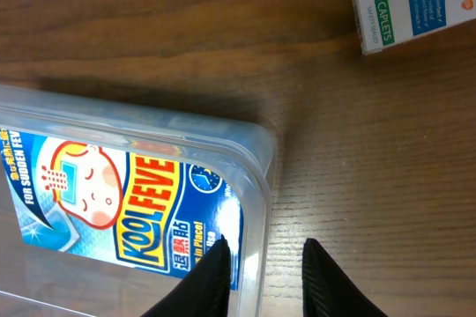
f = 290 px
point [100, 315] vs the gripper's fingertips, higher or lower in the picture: lower
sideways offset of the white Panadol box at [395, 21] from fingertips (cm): right by 5.9
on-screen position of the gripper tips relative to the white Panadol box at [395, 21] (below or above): below
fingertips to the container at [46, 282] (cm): left by 20.8 / down by 14.6 / forward by 12.0
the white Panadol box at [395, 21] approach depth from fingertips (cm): 7.3
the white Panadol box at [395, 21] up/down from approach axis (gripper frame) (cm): up by 7.4
